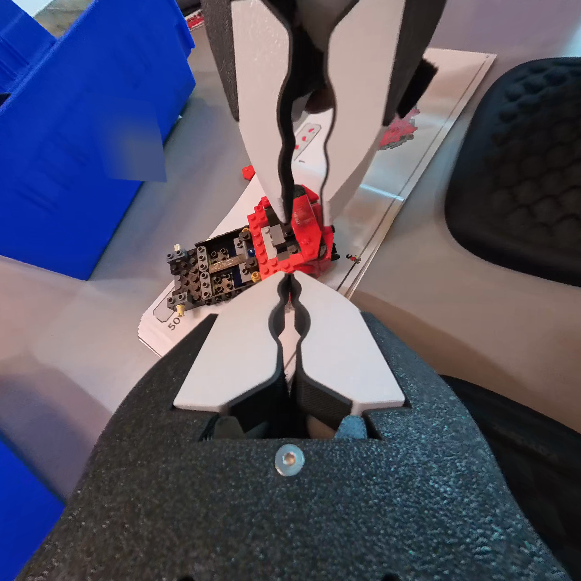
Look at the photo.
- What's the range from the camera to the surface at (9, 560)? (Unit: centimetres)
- Estimated at 11.0 centimetres.
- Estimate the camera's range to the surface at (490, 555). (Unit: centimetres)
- About 3.8 centimetres.
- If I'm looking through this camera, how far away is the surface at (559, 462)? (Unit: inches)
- Estimated at 4.1 inches.
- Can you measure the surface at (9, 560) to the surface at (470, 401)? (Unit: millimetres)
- I'd say 226 millimetres.
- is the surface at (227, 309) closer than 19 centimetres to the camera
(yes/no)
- yes
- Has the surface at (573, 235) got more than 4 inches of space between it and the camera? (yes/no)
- yes
